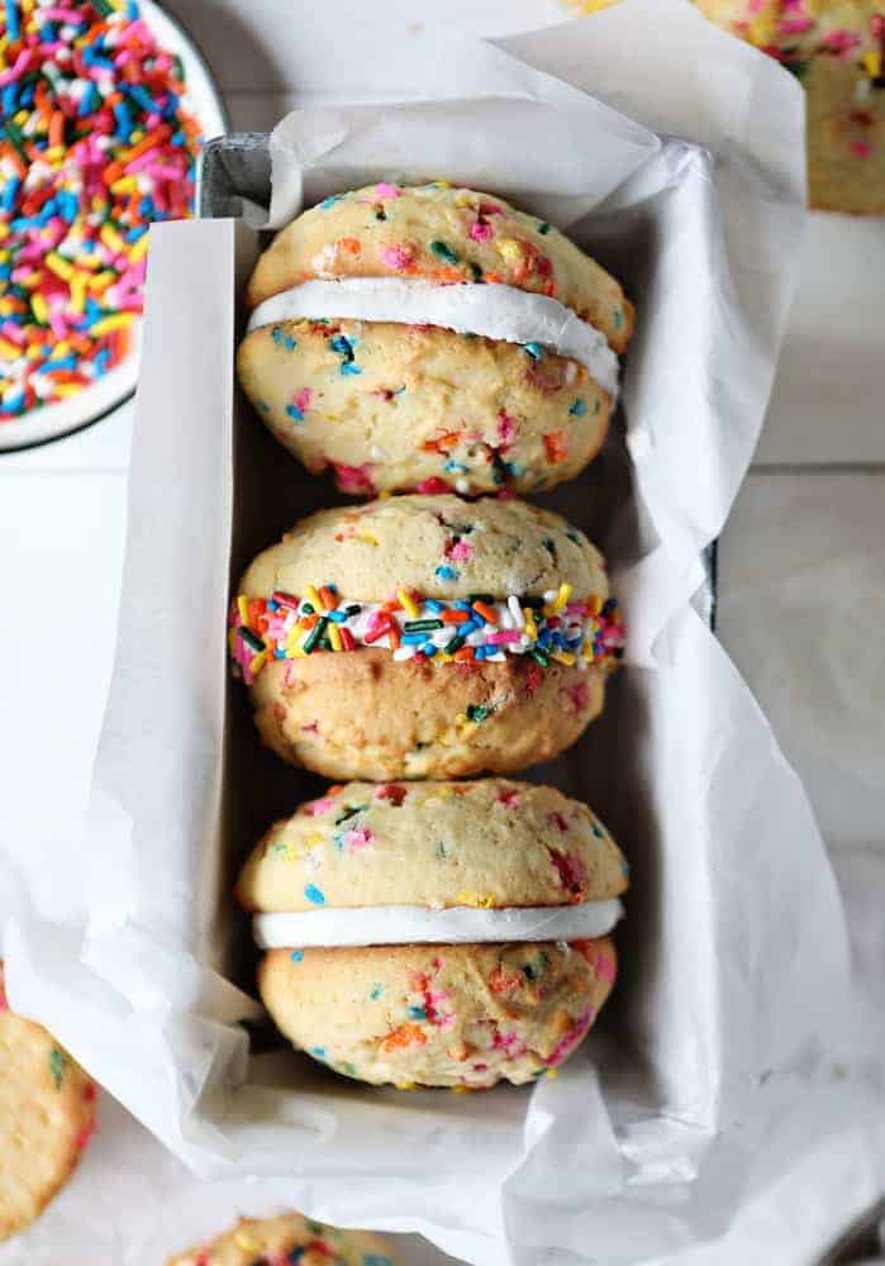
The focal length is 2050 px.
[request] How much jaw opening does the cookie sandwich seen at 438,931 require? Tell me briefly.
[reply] Maybe 2.7 in.
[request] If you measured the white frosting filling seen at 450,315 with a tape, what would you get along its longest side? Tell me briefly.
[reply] 2.7 in end to end.
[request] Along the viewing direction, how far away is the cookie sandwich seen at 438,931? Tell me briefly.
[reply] Roughly 15.4 in from the viewpoint.
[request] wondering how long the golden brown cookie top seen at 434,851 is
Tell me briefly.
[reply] 2.8 in.
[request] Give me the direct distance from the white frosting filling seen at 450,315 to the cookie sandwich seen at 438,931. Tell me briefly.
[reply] About 4.7 in, straight-line.
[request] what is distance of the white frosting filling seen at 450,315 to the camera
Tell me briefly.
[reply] Roughly 15.8 in from the viewpoint.
